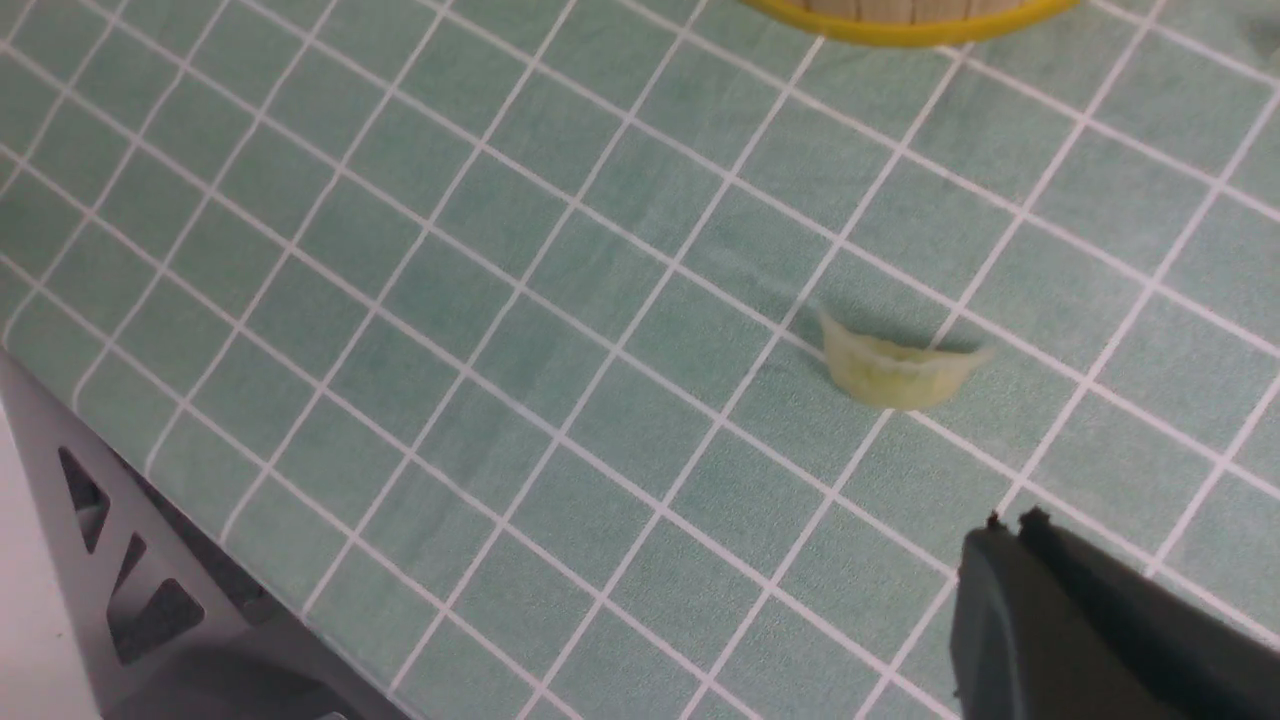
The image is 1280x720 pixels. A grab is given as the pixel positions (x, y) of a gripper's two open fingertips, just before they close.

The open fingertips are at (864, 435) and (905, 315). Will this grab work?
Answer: Yes

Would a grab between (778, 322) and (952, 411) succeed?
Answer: No

